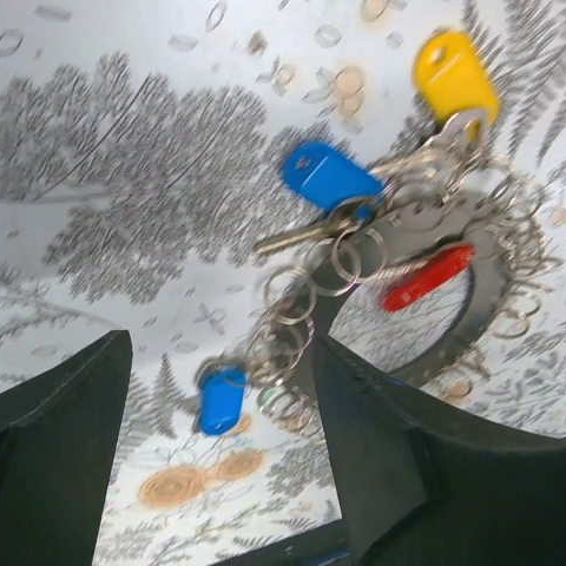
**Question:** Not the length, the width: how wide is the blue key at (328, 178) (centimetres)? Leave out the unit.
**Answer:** 2.1

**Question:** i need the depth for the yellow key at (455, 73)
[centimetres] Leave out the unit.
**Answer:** 16.7

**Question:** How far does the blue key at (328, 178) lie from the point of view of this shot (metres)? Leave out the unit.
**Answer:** 0.173

